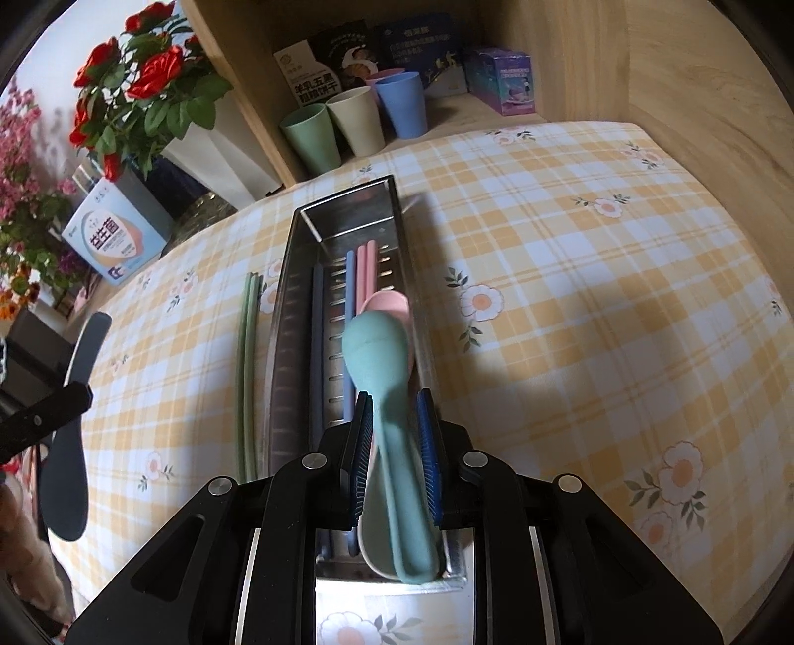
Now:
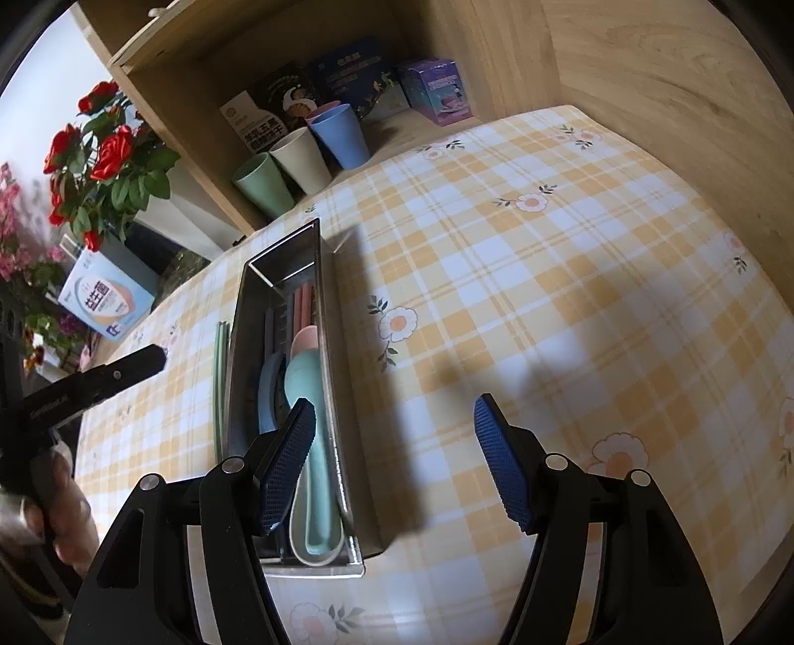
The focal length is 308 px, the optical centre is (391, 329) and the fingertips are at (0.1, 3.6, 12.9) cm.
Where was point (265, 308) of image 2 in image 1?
[313, 264]
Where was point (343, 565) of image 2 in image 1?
[440, 578]
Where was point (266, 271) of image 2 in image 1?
[316, 223]
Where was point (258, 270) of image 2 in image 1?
[309, 220]
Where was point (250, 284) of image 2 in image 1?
[300, 234]
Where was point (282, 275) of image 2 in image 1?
[332, 231]
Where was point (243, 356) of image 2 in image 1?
[291, 313]
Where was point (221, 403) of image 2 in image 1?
[248, 366]
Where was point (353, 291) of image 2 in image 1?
[426, 260]
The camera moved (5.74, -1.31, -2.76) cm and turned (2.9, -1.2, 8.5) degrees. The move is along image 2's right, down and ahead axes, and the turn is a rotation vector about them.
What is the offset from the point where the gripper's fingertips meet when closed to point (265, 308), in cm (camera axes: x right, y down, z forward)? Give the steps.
In image 1: (313, 264)
Lens distortion: too large to triangulate
Depth ~ 28.9 cm
Right of the camera ~ -12.7 cm
Down from the camera ~ -2.1 cm
From the fingertips = (right, down, depth) - fingertips = (-12.7, -2.1, 28.9) - (0.1, 3.6, 12.9) = (-12.8, -5.7, 16.0) cm
Between the fingers? no
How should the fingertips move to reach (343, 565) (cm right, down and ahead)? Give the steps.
In image 1: (440, 578)
Lens distortion: too large to triangulate
Depth ~ 11.1 cm
Right of the camera ~ -2.3 cm
Down from the camera ~ 11.0 cm
From the fingertips = (right, down, depth) - fingertips = (-2.3, 11.0, 11.1) - (0.1, 3.6, 12.9) = (-2.4, 7.4, -1.8) cm
Between the fingers? no
